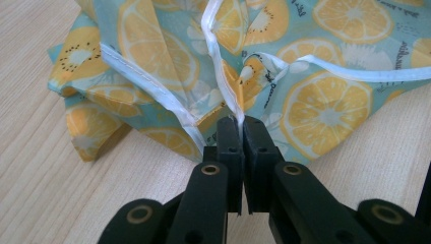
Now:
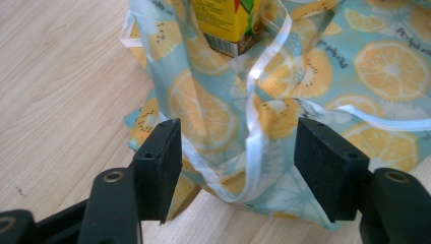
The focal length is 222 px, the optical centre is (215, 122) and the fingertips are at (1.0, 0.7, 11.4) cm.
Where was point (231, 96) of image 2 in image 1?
[188, 35]
